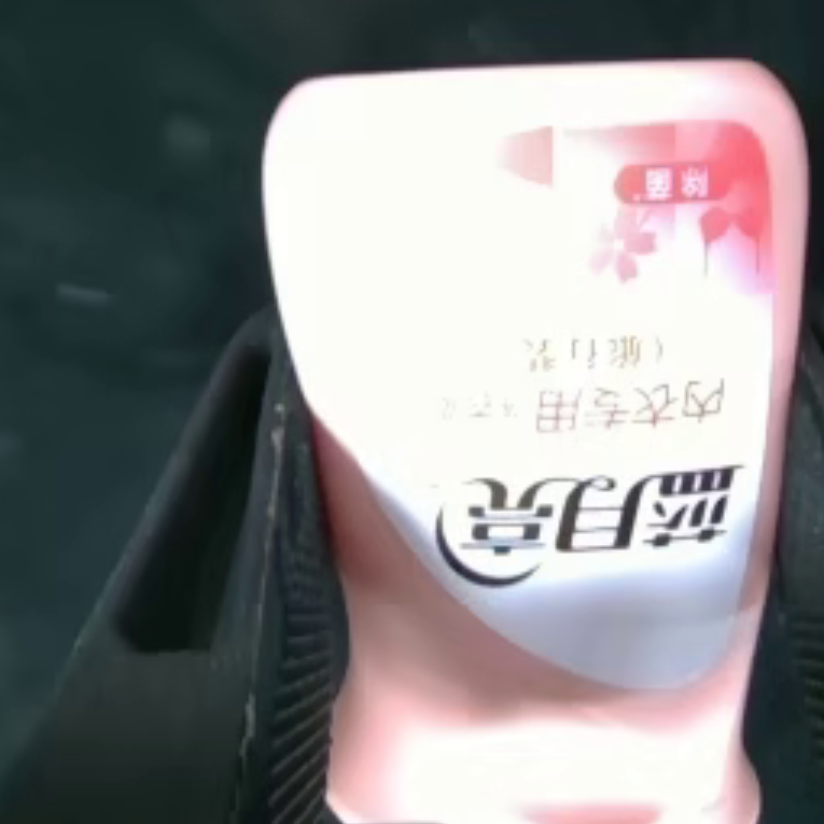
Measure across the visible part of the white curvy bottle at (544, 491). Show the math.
True size: about 4.3 cm
Edge pixels: (327, 499), (776, 484)
Size in pixels = sqrt((776 - 327)^2 + (499 - 484)^2) = 449 px
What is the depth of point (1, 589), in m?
0.13
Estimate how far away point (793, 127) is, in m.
0.09
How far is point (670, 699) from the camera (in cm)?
10.6
